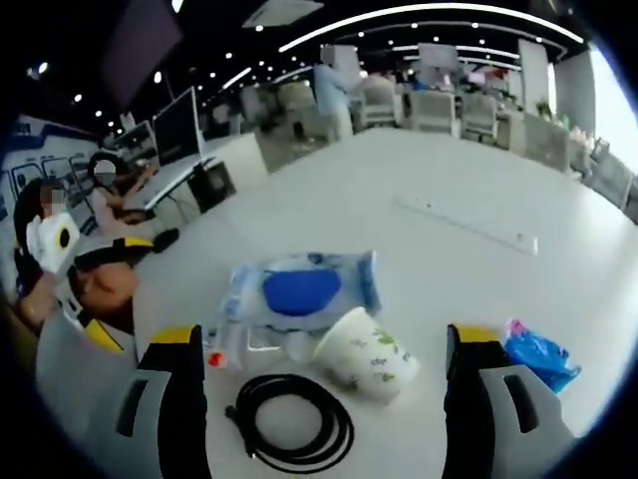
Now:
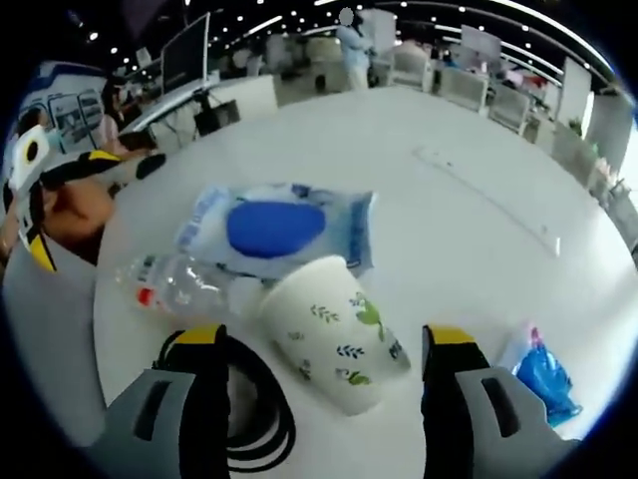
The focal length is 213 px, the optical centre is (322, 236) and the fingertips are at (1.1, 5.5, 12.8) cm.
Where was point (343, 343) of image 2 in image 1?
[374, 357]
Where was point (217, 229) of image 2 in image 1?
[256, 298]
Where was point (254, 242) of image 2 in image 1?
[292, 305]
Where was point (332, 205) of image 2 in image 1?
[342, 266]
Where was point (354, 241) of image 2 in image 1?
[365, 292]
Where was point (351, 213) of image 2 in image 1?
[358, 270]
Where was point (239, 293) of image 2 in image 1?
[295, 345]
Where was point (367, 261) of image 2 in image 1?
[377, 305]
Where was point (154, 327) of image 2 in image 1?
[221, 382]
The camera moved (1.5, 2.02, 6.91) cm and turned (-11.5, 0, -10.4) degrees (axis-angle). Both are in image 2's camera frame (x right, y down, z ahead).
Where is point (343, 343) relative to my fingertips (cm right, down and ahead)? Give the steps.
In image 1: (374, 357)
Lens distortion: too large to triangulate
Depth ≈ 9.0 cm
Right of the camera ≈ 1.0 cm
Down from the camera ≈ 5.0 cm
From the fingertips = (right, down, depth) - fingertips = (1.0, 5.0, 9.0) - (1.1, 5.5, 12.8) = (-0.1, -0.5, -3.8) cm
Between the fingers? maybe
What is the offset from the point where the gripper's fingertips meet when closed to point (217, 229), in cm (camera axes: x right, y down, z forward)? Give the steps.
In image 1: (256, 298)
Lens distortion: too large to triangulate
Depth ≈ 21.8 cm
Right of the camera ≈ -11.8 cm
Down from the camera ≈ -0.8 cm
From the fingertips = (right, down, depth) - fingertips = (-11.8, -0.8, 21.8) - (1.1, 5.5, 12.8) = (-12.9, -6.3, 9.0) cm
Between the fingers? no
